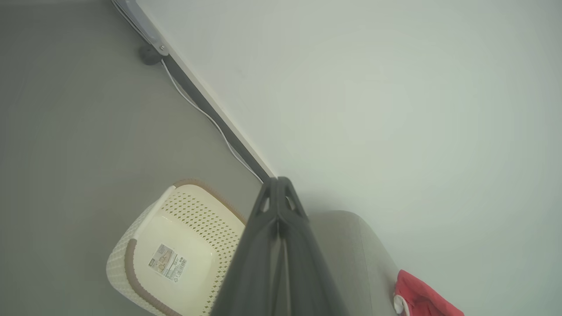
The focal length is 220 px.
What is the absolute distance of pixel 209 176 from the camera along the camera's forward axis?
2.342 ft

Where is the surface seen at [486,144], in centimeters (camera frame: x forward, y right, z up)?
(67.1, 66.2, 7.3)

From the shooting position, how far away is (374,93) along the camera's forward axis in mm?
660

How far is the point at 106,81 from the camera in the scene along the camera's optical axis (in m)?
0.535

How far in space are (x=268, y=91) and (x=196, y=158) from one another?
12.80 inches

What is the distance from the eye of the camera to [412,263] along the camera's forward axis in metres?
1.125

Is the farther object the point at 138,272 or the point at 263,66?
the point at 263,66

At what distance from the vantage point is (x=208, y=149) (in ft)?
2.493

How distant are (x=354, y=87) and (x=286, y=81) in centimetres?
21.3

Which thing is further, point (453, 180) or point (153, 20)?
point (453, 180)

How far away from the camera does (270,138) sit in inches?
32.83

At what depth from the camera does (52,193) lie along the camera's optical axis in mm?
370

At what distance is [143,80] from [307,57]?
0.499 meters

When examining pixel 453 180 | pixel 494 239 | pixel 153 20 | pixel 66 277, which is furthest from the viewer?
pixel 494 239

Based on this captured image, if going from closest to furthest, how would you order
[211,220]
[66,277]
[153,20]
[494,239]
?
[66,277] → [211,220] → [153,20] → [494,239]

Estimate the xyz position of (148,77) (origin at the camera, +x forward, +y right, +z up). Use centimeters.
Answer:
(65.3, -41.7, 28.1)

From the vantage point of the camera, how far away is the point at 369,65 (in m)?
0.618

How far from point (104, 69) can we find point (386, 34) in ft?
2.476

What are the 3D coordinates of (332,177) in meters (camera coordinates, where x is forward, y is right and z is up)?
(0.890, 0.207, -0.045)

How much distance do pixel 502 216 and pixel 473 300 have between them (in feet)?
2.627

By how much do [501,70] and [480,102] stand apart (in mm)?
92

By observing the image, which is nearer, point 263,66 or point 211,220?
point 211,220

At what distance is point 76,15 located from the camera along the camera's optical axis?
0.522 metres
